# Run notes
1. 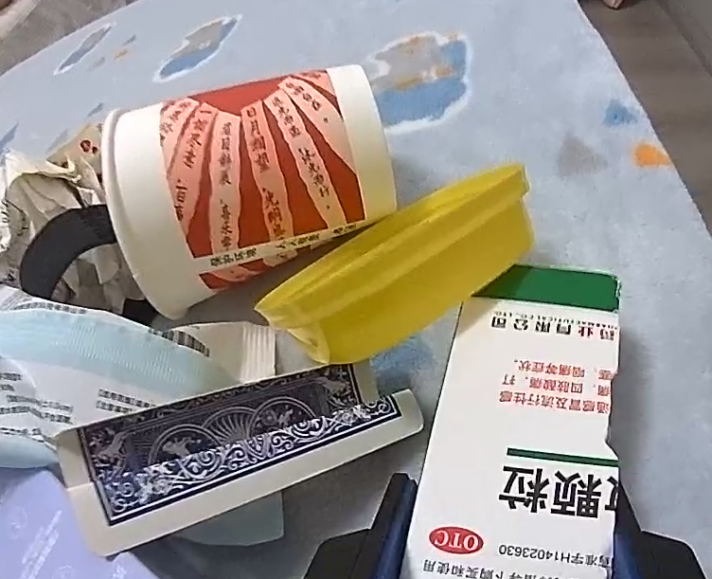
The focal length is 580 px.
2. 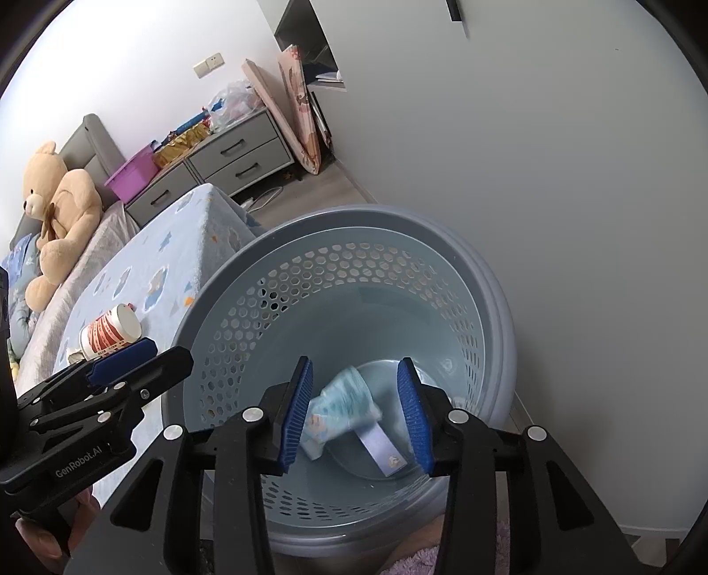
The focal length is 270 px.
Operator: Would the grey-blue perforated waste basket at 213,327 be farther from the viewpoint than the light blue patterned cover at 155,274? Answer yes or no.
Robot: No.
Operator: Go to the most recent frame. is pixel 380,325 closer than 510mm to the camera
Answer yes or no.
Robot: Yes.
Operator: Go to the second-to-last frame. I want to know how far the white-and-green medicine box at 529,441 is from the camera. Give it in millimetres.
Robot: 104mm.
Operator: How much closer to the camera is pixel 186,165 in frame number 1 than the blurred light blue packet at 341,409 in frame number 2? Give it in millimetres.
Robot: 146mm.
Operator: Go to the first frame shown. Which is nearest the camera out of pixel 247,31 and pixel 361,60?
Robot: Pixel 361,60.
